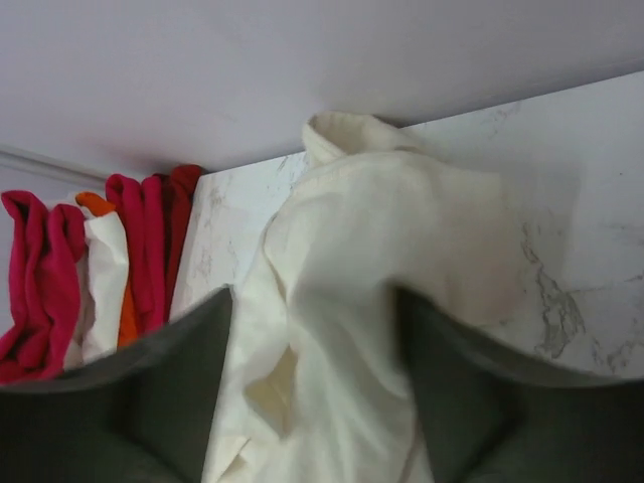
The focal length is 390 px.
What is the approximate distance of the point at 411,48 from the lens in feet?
0.48

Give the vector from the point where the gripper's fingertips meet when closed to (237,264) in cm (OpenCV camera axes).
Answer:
(-6.7, -0.2, 18.2)

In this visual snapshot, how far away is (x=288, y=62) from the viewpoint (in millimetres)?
177

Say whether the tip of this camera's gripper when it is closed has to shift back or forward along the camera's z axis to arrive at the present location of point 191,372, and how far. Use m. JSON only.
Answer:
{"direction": "back", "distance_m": 0.051}

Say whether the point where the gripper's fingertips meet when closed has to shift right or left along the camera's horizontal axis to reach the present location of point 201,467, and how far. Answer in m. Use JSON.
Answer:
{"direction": "left", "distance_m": 0.030}

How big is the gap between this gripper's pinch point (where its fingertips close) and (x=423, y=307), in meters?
0.04

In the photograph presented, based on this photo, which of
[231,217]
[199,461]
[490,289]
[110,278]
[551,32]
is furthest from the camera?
[110,278]

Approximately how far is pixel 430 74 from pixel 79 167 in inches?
24.74

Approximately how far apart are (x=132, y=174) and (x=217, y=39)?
0.48m

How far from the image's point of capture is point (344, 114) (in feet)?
0.70

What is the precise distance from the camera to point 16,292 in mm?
359

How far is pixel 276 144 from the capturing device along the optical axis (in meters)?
0.30

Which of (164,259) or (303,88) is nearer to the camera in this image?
(303,88)

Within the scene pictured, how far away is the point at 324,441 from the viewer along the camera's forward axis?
14.6cm

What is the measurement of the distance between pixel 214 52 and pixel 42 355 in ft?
1.12

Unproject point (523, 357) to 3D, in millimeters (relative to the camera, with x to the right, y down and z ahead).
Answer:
(43, 24, 82)

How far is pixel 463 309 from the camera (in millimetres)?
147

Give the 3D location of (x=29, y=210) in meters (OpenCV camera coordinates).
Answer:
(-0.283, -0.031, 0.378)

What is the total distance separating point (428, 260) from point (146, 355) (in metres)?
0.10

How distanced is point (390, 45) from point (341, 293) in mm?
95

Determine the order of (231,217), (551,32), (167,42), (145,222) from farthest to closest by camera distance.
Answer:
(145,222) → (231,217) → (167,42) → (551,32)

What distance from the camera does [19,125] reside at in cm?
42.5

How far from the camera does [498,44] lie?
0.13 meters

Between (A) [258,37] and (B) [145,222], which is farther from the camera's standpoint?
(B) [145,222]

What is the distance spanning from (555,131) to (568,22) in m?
0.04

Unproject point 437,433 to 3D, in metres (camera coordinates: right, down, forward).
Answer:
(0.030, 0.049, 0.100)

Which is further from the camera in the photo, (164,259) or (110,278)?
(164,259)
